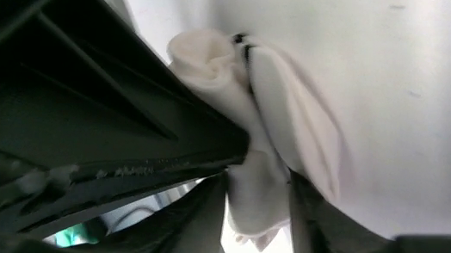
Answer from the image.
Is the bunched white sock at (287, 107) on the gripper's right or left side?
Right.

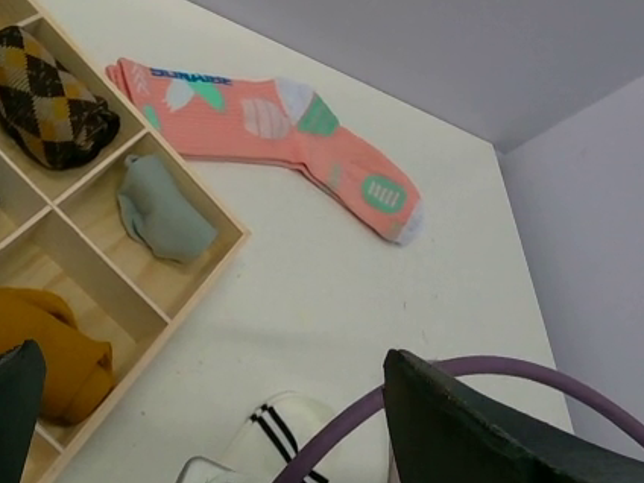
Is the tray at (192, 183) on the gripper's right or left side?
Left.

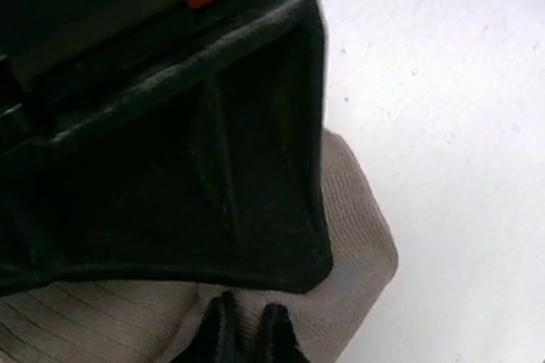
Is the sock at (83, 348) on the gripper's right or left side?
Left.

